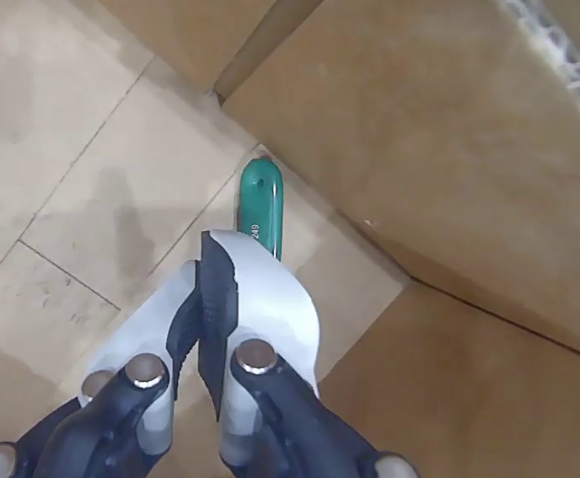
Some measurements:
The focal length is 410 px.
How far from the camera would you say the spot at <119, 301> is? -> 0.195 m.
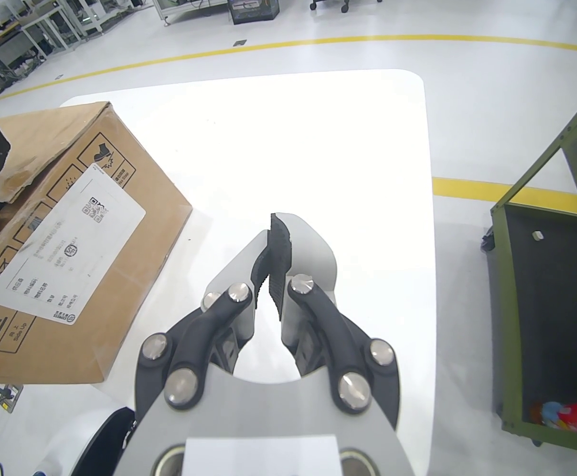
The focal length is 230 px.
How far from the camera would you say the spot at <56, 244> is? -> 0.169 m.
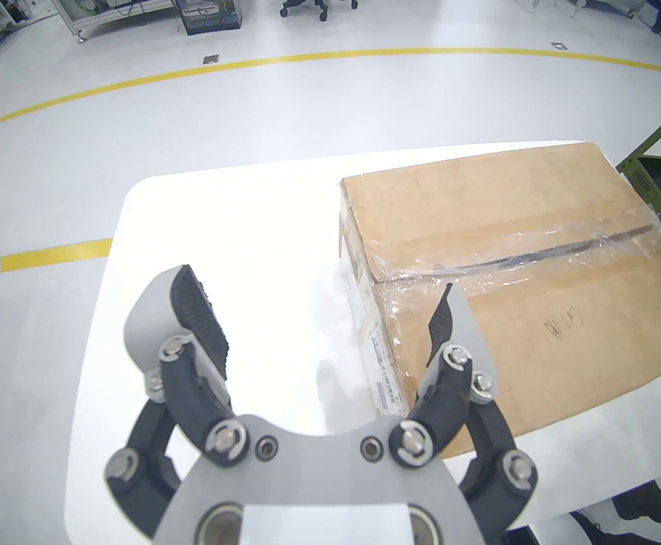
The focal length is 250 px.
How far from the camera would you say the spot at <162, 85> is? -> 1.641 m.
